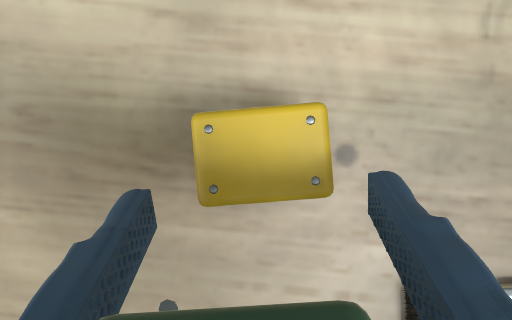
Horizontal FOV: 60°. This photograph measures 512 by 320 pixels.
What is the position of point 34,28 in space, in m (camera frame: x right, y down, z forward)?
(-0.140, -0.083, 0.280)

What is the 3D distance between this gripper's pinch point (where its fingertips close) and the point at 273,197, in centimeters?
2.3

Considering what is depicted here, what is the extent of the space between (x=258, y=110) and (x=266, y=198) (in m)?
0.038

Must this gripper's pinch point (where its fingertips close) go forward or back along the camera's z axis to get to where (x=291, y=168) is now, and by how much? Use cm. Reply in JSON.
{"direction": "forward", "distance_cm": 2.1}

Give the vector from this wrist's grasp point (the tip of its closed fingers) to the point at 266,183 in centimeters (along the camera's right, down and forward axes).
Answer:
(0.3, -0.5, 2.2)

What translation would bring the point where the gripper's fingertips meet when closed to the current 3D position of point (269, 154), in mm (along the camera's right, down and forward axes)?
(4, -18, 22)

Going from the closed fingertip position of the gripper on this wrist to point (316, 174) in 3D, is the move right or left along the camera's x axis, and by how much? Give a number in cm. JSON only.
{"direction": "right", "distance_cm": 2.4}

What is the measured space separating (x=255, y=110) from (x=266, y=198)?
3.8cm

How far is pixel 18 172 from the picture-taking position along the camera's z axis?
28.1 centimetres

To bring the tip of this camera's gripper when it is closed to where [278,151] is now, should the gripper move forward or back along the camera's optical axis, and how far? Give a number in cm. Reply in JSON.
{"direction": "forward", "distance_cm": 2.1}

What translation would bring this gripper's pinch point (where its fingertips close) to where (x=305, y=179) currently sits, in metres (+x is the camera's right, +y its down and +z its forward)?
(0.020, -0.007, 0.021)

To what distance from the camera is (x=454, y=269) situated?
0.337 feet

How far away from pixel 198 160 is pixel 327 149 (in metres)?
0.056

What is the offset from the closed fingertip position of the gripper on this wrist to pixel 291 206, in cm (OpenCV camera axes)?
(2.1, 1.4, 10.6)

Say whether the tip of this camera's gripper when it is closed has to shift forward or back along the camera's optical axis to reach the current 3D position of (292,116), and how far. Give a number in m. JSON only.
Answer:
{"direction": "forward", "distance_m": 0.021}

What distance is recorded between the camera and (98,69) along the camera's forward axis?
27.8 cm

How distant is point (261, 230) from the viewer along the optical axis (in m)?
0.275

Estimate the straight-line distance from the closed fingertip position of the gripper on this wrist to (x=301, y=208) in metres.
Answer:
0.110

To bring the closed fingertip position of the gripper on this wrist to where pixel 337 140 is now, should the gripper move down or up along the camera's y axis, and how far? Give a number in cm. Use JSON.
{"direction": "up", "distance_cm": 2.7}

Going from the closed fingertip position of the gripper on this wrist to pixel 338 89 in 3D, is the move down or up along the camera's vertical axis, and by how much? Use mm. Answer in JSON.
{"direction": "up", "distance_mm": 59}
